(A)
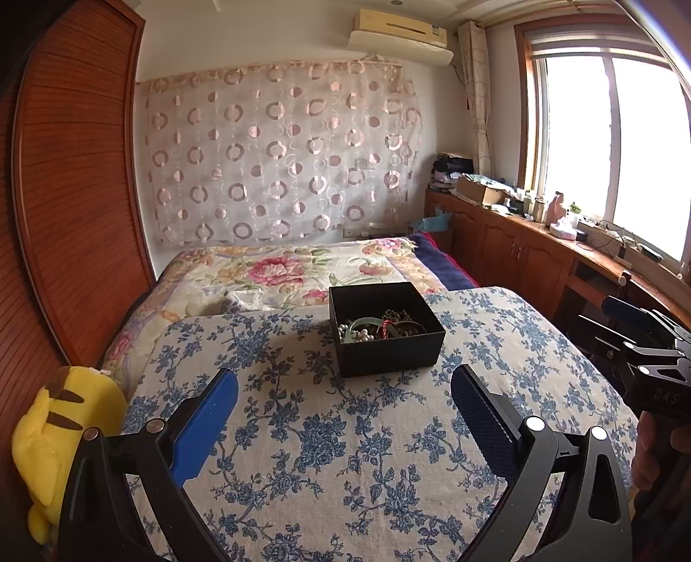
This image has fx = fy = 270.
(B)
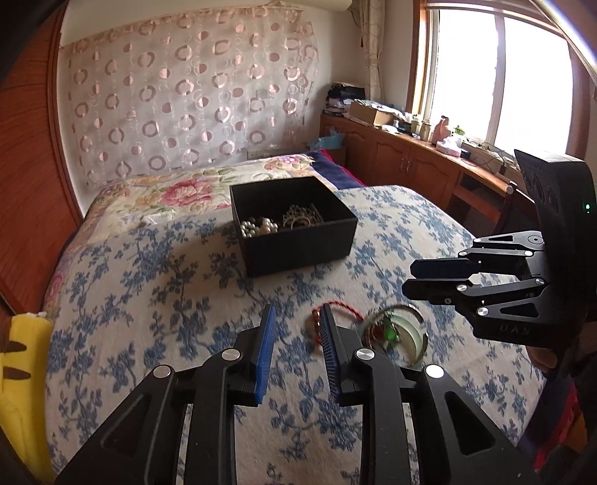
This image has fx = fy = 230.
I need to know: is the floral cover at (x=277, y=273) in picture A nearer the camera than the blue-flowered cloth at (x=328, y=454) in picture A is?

no

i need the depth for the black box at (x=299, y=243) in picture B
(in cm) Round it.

approximately 24 cm

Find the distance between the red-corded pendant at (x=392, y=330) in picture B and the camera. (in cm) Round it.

approximately 20 cm

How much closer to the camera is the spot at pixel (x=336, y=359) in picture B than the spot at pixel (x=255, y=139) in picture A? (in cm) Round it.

160 cm

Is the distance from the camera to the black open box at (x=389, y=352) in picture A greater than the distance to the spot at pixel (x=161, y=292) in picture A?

no

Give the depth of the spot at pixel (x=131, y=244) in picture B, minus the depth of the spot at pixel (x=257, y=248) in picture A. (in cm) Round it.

-115 cm

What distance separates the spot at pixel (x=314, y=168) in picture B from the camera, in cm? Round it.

approximately 130 cm

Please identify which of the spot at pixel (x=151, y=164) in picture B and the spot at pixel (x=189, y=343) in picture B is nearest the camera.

the spot at pixel (x=189, y=343) in picture B

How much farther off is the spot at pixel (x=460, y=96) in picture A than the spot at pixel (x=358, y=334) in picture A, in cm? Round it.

approximately 143 cm

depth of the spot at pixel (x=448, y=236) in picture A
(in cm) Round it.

approximately 192 cm

